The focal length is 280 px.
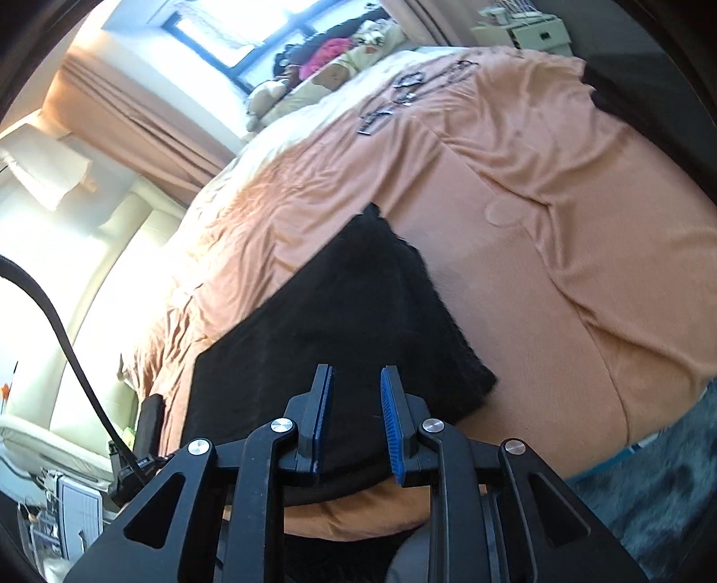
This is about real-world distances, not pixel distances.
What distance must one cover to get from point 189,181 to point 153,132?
42.7 centimetres

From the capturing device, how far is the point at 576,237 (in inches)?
7.56

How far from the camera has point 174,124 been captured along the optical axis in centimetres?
111.7

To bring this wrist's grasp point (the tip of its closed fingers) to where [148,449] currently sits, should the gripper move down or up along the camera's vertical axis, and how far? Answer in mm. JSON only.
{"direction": "down", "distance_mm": 369}

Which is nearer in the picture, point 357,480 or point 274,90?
point 357,480

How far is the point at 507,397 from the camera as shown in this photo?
180 mm

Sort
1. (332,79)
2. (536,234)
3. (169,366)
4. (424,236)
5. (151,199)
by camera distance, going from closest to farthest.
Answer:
(536,234)
(424,236)
(169,366)
(332,79)
(151,199)

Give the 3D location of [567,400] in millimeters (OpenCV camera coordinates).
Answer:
(145, 64, 151)

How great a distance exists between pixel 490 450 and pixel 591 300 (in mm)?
173

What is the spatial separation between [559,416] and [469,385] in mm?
72

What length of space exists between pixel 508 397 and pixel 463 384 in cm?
4.1

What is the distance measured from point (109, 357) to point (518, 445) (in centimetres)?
144.5

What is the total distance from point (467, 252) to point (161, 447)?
858mm

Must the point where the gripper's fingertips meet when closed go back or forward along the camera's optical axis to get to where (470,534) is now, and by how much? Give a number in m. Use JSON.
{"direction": "back", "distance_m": 0.090}

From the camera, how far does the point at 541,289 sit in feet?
0.653

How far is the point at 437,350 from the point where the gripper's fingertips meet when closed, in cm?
8.0

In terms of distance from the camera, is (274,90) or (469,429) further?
(274,90)

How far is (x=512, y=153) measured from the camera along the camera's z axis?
0.877 feet

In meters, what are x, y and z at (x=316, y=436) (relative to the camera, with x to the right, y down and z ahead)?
(-0.011, 0.035, 0.072)

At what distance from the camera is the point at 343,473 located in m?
0.184

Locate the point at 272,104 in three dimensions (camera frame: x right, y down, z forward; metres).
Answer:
(-0.417, -1.013, 1.149)

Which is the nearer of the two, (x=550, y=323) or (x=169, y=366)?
(x=550, y=323)

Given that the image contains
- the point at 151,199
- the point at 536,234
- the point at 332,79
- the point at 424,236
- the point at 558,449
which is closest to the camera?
the point at 558,449

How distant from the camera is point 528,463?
0.056 m

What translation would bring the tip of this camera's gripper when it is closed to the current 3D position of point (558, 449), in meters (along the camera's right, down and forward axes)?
(0.135, 0.059, 0.011)

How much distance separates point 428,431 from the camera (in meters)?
0.072

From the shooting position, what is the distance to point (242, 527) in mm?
41
